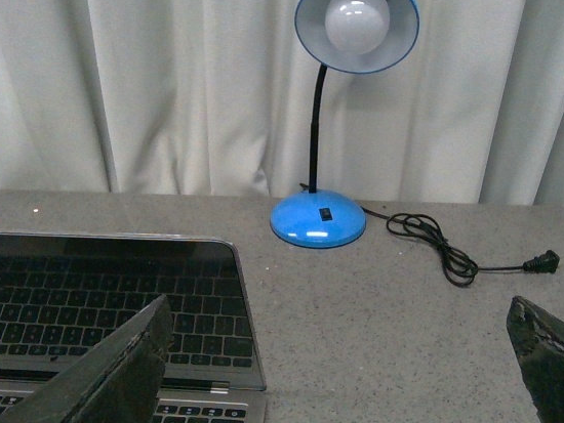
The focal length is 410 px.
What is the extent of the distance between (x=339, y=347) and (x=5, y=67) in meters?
0.601

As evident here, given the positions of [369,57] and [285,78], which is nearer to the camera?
[369,57]

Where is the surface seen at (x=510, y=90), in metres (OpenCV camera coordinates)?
(0.336, -0.178, 0.586)

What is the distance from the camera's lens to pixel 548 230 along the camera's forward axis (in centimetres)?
58.1

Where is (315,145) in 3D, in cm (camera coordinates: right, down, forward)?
(4.8, -9.4, 58.6)

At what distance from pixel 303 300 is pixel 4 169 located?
1.874 ft

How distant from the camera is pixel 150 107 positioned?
0.637 m

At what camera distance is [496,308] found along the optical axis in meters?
0.448

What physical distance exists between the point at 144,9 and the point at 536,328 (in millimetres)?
618

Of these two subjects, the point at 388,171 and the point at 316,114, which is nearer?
the point at 316,114

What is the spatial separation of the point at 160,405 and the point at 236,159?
1.274 feet

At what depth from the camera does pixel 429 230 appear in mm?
568

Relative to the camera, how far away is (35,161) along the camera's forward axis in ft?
2.253

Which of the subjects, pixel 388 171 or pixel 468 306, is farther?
pixel 388 171

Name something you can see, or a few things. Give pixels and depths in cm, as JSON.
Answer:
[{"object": "blue lamp", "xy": [344, 26], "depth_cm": 36.8}]

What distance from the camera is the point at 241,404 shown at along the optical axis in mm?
350

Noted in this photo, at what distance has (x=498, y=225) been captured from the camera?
1.951ft

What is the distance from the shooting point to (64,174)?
0.698 m
